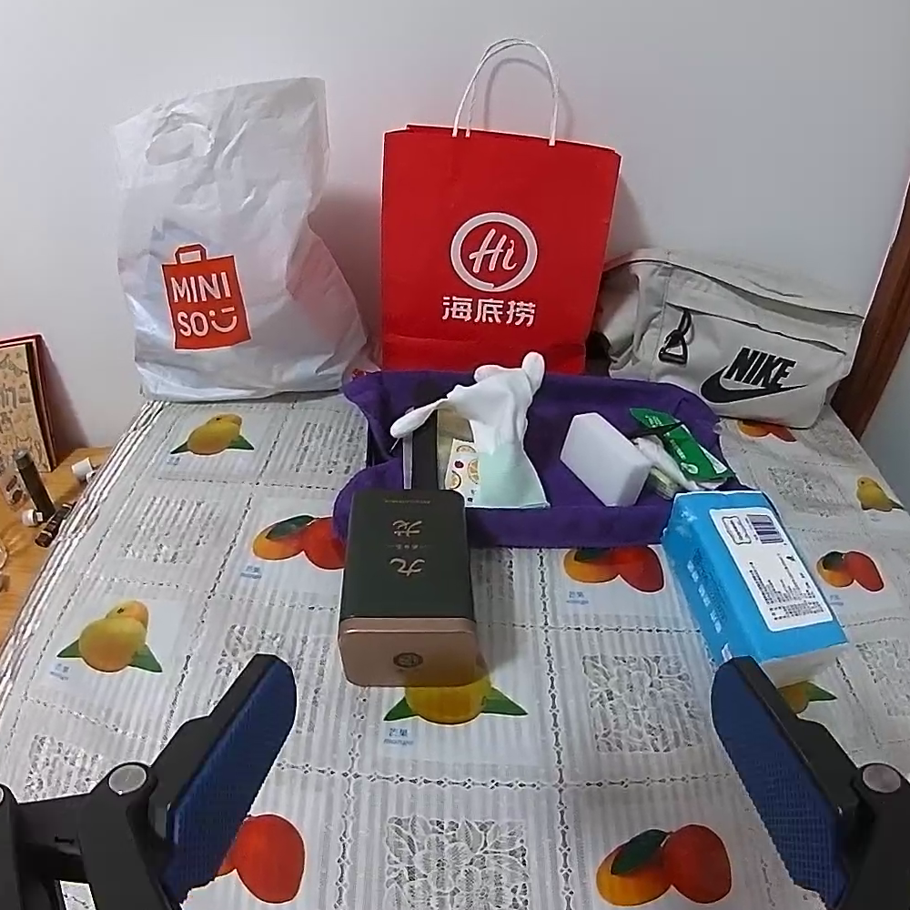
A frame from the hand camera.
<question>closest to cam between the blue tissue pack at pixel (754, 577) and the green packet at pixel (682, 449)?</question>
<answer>Between the blue tissue pack at pixel (754, 577) and the green packet at pixel (682, 449), the lens is nearest to the blue tissue pack.</answer>
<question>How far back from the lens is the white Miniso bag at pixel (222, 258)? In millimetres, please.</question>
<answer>Looking through the camera, the white Miniso bag at pixel (222, 258) is about 408 millimetres away.</answer>
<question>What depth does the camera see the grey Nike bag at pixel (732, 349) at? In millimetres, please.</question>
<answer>The grey Nike bag at pixel (732, 349) has a depth from the camera of 577 millimetres.</answer>
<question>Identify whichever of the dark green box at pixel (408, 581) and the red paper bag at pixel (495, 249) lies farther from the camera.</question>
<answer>Of the dark green box at pixel (408, 581) and the red paper bag at pixel (495, 249), the one with the larger depth is the red paper bag.</answer>
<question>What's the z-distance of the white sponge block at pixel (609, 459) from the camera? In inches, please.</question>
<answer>In camera coordinates, the white sponge block at pixel (609, 459) has a depth of 18.4 inches.</answer>
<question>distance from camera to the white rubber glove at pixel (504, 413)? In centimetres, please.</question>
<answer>The distance between the lens and the white rubber glove at pixel (504, 413) is 44.8 centimetres.</answer>
